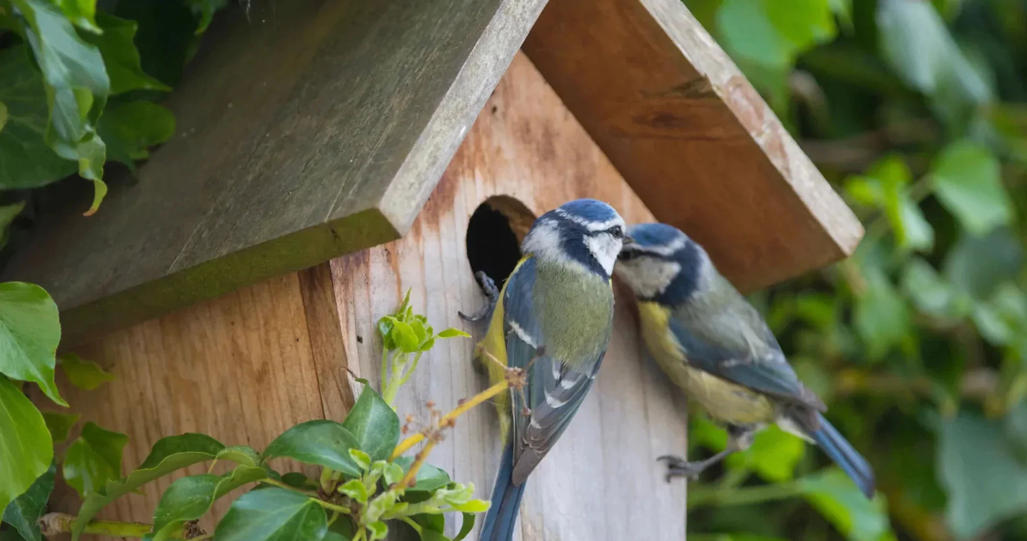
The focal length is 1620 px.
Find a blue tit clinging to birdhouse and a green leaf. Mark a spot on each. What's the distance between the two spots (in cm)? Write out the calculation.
Blue tit clinging to birdhouse: at (722, 351), depth: about 56.9 cm
Green leaf: at (318, 446), depth: about 40.2 cm
Gap in the image plane: about 12.3 cm
Depth gap = 56.9 - 40.2 = 16.7 cm
Straight-line distance = sqrt(gap in the image plane^2 + depth gap^2) = sqrt(12.3^2 + 16.7^2) = 20.7 cm
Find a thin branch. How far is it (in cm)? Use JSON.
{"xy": [452, 416], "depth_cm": 40.3}
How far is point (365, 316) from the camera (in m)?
0.444
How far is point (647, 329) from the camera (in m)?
0.562
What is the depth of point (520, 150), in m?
0.516
